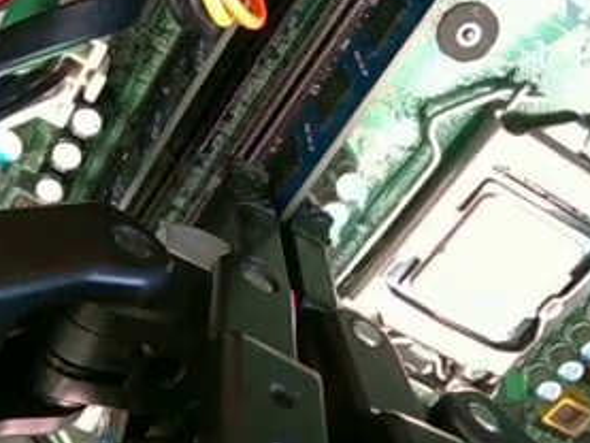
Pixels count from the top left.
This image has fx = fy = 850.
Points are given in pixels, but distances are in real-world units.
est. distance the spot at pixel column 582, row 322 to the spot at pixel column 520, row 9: 7.6 cm
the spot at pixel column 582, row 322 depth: 20.4 cm
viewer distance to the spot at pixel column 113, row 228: 11.3 cm
